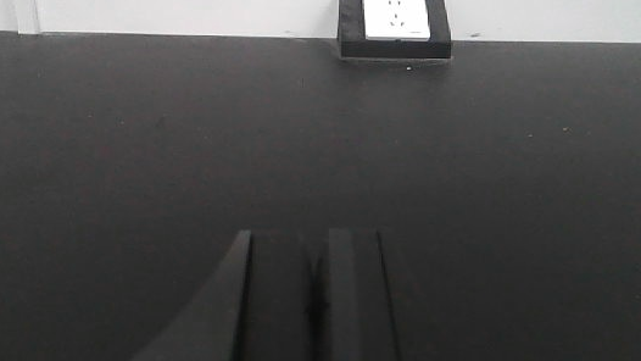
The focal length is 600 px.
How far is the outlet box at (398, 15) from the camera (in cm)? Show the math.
Real size ≈ 8.4 cm
Endpoints: (364, 15), (427, 15)
Apparent size = 427 − 364 = 63 px
Distance = focal length × real size ÷ apparent size = 600 × 8.4 ÷ 63 = 80.0 cm
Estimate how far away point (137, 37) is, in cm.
84.1
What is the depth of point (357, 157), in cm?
53.8
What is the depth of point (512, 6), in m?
0.861
